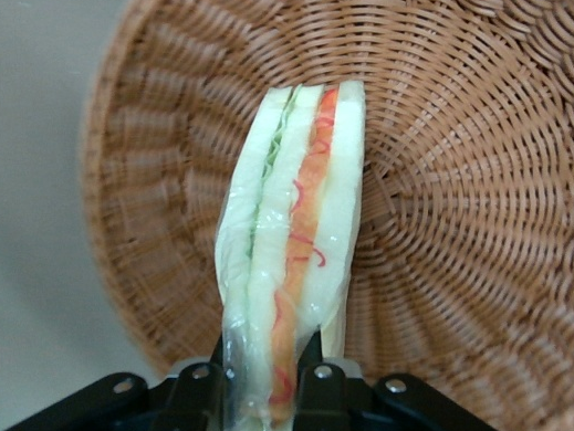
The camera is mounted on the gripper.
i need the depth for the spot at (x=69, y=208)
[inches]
12.0 inches or so.

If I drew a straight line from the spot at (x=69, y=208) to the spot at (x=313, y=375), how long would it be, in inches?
Close to 9.9 inches.

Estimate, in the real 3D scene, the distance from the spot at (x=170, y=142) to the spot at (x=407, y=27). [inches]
Roughly 5.7 inches in a straight line.

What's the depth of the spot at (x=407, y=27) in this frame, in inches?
It's about 8.3 inches away.

